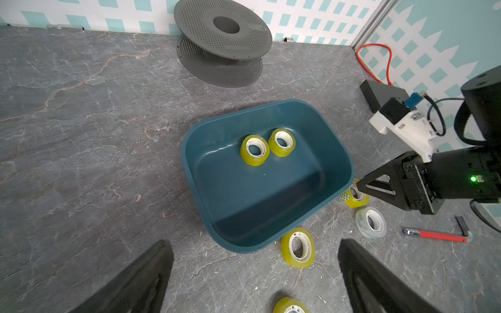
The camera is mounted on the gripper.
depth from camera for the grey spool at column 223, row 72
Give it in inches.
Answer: 15 inches
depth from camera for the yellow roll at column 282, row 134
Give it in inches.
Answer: 13 inches
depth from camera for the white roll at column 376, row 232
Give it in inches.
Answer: 12 inches
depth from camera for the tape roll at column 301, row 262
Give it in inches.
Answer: 9 inches
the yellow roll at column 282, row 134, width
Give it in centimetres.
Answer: 5 centimetres
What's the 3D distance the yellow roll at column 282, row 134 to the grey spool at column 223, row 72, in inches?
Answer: 7 inches
